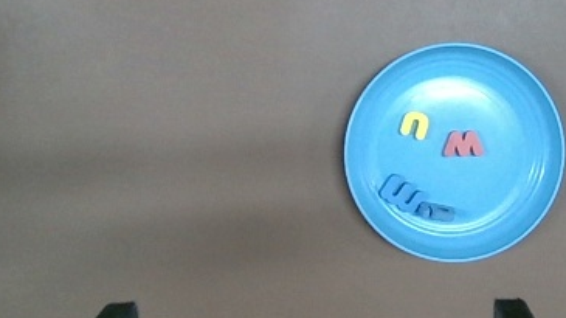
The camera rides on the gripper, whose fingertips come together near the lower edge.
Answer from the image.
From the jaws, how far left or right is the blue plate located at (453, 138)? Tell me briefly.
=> I'd say 10.2 cm right.
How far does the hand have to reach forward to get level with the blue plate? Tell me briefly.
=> About 38.9 cm, forward only.
